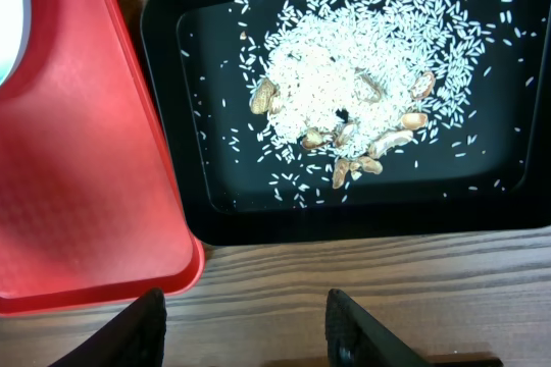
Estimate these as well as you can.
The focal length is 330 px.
how far should the hand go to the side and up or down to be in front of the rice crumbs located at x=350, y=83
I need it in m.
Answer: right by 0.074 m and up by 0.038 m
Please report the left/right offset of the black tray located at x=534, y=194 from the gripper. I need it in m.
Answer: right by 0.213 m
Tell me how much farther the gripper must advance to line up with the rice crumbs located at x=350, y=83. I need it in m.
Answer: roughly 0.171 m
